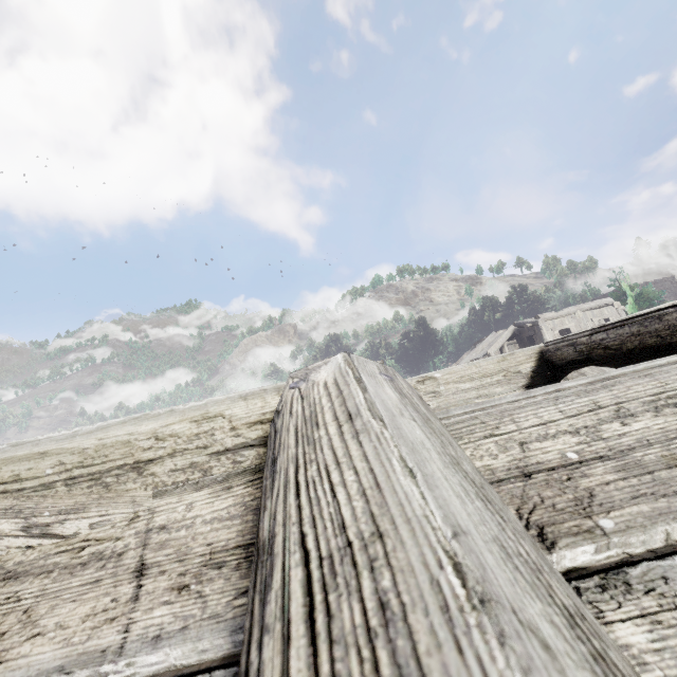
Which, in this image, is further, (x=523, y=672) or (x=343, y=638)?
(x=343, y=638)

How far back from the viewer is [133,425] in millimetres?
1197

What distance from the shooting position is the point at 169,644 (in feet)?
2.22

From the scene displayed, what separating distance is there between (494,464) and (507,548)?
0.54 metres

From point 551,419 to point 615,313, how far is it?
23.7m

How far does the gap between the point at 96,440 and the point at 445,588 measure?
127cm

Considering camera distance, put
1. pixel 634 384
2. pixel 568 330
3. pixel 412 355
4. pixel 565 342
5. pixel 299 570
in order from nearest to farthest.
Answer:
pixel 299 570
pixel 634 384
pixel 565 342
pixel 568 330
pixel 412 355

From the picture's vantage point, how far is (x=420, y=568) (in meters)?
0.39

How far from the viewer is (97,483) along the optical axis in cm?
116

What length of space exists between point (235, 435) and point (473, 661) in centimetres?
101

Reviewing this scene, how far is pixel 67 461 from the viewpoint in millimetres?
1172

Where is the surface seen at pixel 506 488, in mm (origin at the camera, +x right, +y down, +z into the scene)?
(424, 378, 855)

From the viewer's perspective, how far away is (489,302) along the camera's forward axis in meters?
74.5

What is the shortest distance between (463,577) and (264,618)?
29 cm

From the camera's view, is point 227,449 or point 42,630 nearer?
point 42,630

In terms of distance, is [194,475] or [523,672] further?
[194,475]

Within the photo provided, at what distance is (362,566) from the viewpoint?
1.37 ft

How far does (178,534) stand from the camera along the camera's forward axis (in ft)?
3.09

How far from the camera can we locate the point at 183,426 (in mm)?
1194

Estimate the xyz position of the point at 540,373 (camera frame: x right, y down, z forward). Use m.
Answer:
(2.17, 0.38, 3.64)

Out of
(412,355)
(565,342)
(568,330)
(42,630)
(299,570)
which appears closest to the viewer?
(299,570)

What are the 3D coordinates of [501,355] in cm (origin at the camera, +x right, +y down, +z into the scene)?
(179, 19, 370)

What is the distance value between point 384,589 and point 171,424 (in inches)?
40.8
